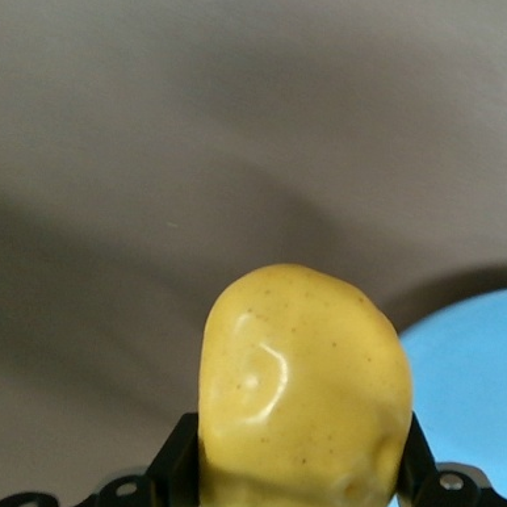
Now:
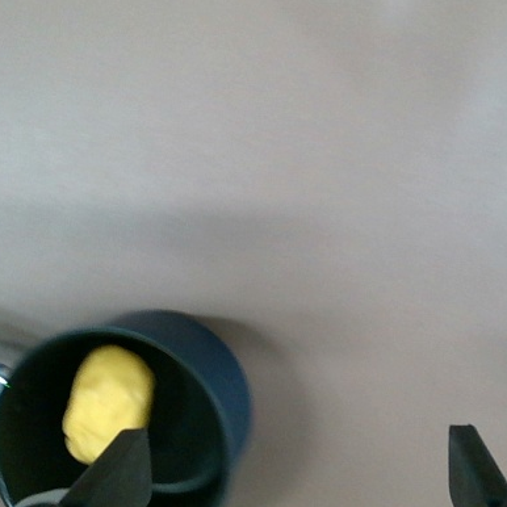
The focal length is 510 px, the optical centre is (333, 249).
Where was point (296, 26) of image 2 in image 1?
out of view
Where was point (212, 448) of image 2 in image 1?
out of view
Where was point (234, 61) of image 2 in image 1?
out of view
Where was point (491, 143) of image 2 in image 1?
out of view
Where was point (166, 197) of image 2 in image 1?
out of view
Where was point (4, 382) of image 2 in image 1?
out of view
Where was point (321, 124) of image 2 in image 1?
out of view
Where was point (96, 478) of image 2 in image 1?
on the gripper
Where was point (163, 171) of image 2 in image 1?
out of view
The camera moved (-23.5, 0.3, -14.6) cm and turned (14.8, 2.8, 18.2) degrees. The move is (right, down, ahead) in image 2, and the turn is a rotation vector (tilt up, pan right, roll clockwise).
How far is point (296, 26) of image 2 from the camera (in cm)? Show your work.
Same point in image 1: out of view, so can't triangulate
Depth ~ 37.3 cm
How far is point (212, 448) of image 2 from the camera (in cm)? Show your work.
Same point in image 1: out of view, so can't triangulate
Depth ~ 40.8 cm
